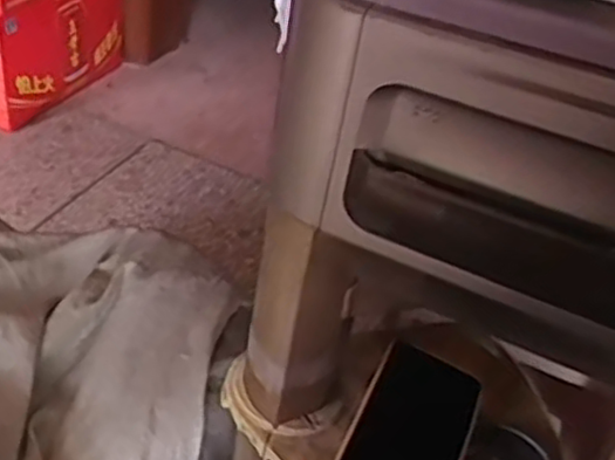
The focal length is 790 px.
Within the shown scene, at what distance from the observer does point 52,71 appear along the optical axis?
1.696 meters

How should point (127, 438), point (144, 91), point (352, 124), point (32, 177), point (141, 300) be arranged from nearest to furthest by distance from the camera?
point (352, 124), point (127, 438), point (141, 300), point (32, 177), point (144, 91)

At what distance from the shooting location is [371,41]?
1.224 feet

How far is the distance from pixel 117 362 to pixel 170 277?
13.8 centimetres

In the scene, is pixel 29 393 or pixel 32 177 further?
pixel 32 177

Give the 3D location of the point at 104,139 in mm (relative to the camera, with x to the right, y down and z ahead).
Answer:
(-453, -202, 1715)

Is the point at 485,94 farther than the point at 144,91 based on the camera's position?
No

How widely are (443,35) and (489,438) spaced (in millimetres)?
375

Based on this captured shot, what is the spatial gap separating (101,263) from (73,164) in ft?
2.483

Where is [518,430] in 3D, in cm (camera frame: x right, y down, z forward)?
(15.4, 14.8, 60.7)

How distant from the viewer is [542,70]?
34.9 cm

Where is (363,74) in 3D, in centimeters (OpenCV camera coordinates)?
(2.6, -7.5, 38.6)

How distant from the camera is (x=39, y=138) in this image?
166.6 cm

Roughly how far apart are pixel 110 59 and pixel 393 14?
165.5cm

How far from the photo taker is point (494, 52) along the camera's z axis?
1.164 feet

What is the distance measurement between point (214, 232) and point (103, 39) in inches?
25.63

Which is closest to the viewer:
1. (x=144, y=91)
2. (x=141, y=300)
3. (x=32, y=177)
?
(x=141, y=300)

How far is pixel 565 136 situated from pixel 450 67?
0.058 metres

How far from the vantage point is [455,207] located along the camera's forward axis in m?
0.397

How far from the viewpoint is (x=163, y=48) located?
209.2cm

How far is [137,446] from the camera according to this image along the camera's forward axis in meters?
0.696

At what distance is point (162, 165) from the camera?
1646 millimetres

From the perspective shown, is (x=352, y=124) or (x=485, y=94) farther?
(x=352, y=124)
